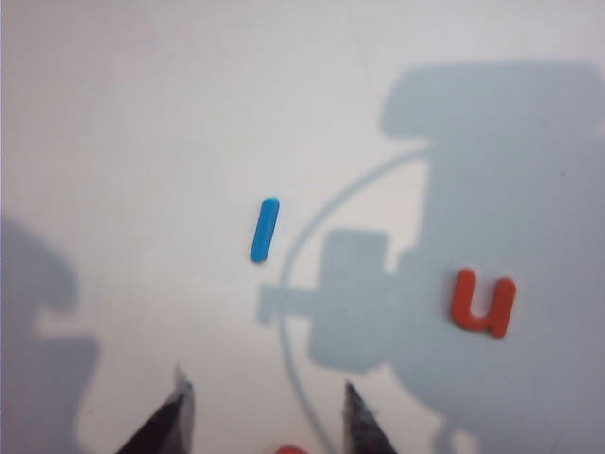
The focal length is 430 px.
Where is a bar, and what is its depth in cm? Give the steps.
Location: (266, 230)
Edges: (257, 262), (272, 198)
Apparent span = √((272 − 257)² + (262 − 198)²) = 66 px
True span ≈ 3.2 cm
Distance = focal length × true span / apparent span = 430 × 3.2 / 66 = 20.8 cm
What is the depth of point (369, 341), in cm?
19.6
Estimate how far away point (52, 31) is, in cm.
25.4
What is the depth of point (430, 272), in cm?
18.5
